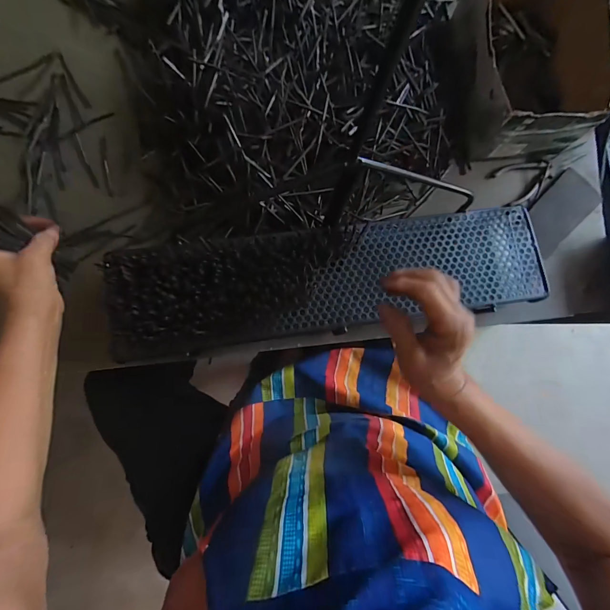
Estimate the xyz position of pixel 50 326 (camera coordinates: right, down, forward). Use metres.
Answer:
(-0.293, 0.025, 0.359)

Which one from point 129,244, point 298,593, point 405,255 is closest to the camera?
point 298,593

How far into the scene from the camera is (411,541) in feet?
0.677

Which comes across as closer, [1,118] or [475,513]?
[475,513]

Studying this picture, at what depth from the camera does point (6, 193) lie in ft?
1.636

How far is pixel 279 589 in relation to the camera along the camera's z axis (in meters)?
0.193

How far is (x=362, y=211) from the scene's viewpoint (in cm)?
52.2

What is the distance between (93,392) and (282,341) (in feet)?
1.056

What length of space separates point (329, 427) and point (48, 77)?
0.687m

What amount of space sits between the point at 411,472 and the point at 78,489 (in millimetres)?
1087

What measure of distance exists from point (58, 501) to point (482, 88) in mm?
1409

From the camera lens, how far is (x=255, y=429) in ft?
1.554

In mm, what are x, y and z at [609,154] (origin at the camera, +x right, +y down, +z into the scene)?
(622, -307, 638)

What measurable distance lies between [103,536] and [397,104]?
1388mm

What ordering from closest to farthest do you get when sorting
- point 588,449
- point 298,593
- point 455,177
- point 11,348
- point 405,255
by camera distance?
1. point 298,593
2. point 11,348
3. point 405,255
4. point 455,177
5. point 588,449

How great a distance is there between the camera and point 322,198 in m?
0.482

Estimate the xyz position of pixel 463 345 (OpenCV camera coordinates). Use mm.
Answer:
(135, 35, 265)

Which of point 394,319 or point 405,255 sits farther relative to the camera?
point 405,255

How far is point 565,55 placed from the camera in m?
0.526

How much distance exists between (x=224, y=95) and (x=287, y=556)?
20.57 inches

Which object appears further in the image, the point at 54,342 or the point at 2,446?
the point at 54,342

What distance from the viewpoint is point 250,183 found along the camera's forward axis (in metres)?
0.458

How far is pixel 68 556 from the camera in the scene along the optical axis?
913 mm
